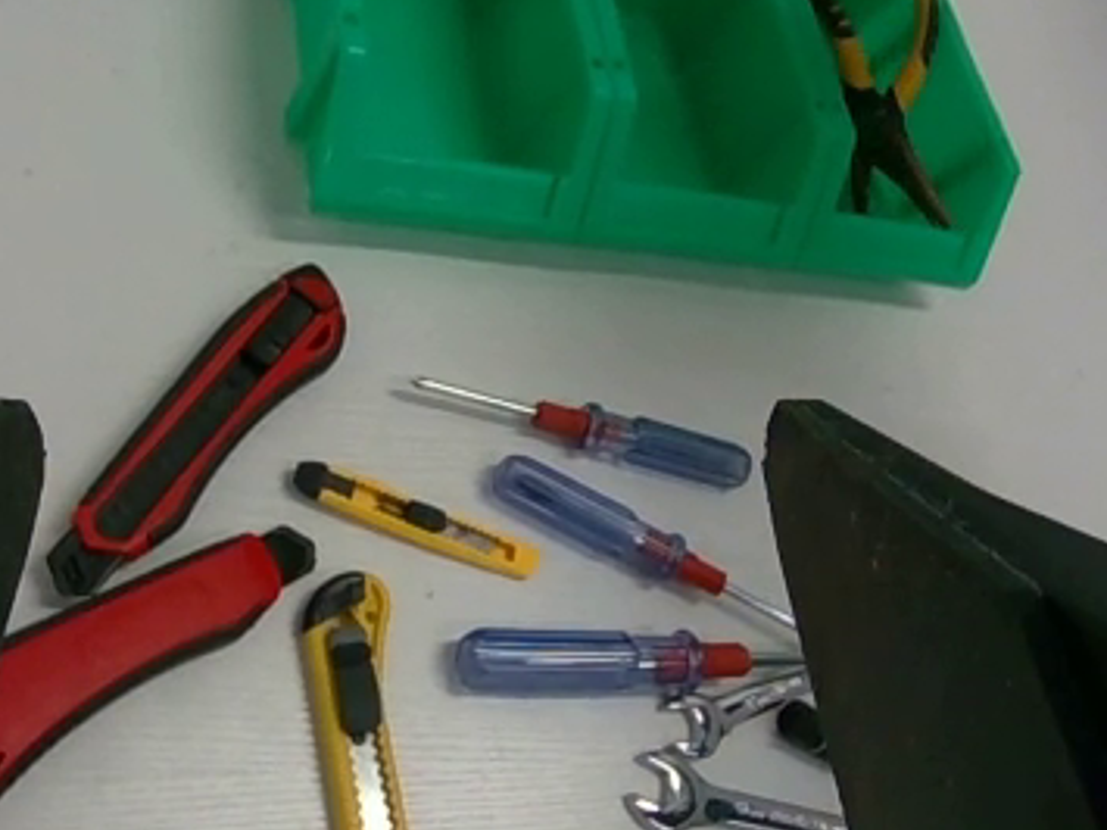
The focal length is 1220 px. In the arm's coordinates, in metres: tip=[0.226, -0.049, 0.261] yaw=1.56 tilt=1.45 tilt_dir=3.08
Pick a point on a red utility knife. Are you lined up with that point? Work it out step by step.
Red utility knife: pixel (285, 335)
Where the gripper would land, going straight down: (70, 783)
Error right in the image ≈ 0.052 m
Error up in the image ≈ 0.160 m
Image right, in the arm's axes = (cos(yaw), sin(yaw)) = (cos(1.56), sin(1.56)) = (0.011, 1.000)
Image up, in the arm's axes = (-sin(yaw), cos(yaw)) = (-1.000, 0.011)
Move = error right · image right + error up · image up = 0.052 · (0.011, 1.000) + 0.160 · (-1.000, 0.011) = (-0.159, 0.054) m
Target = tip + move = (0.226, -0.049) + (-0.159, 0.054) = (0.067, 0.005) m
Distance to move = √((-0.159)² + 0.054²) = 0.168 m
Lined up (within 0.02 m)? 0.168 ≥ 0.02, so no
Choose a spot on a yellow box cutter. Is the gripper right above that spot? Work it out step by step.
Yellow box cutter: pixel (416, 522)
Where the gripper would land, going straight down: (70, 783)
Error right in the image ≈ 0.110 m
Error up in the image ≈ 0.098 m
Image right, in the arm's axes = (cos(yaw), sin(yaw)) = (cos(1.56), sin(1.56)) = (0.011, 1.000)
Image up, in the arm's axes = (-sin(yaw), cos(yaw)) = (-1.000, 0.011)
Move = error right · image right + error up · image up = 0.110 · (0.011, 1.000) + 0.098 · (-1.000, 0.011) = (-0.097, 0.111) m
Target = tip + move = (0.226, -0.049) + (-0.097, 0.111) = (0.129, 0.062) m
Distance to move = √((-0.097)² + 0.111²) = 0.147 m
Lined up (within 0.02 m)? 0.147 ≥ 0.02, so no
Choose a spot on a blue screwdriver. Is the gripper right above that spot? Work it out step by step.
Blue screwdriver: pixel (643, 444)
Where the gripper would land, going straight down: (70, 783)
Error right in the image ≈ 0.210 m
Error up in the image ≈ 0.146 m
Image right, in the arm's axes = (cos(yaw), sin(yaw)) = (cos(1.56), sin(1.56)) = (0.011, 1.000)
Image up, in the arm's axes = (-sin(yaw), cos(yaw)) = (-1.000, 0.011)
Move = error right · image right + error up · image up = 0.210 · (0.011, 1.000) + 0.146 · (-1.000, 0.011) = (-0.144, 0.212) m
Target = tip + move = (0.226, -0.049) + (-0.144, 0.212) = (0.082, 0.163) m
Distance to move = √((-0.144)² + 0.212²) = 0.256 m
Lined up (within 0.02 m)? 0.256 ≥ 0.02, so no
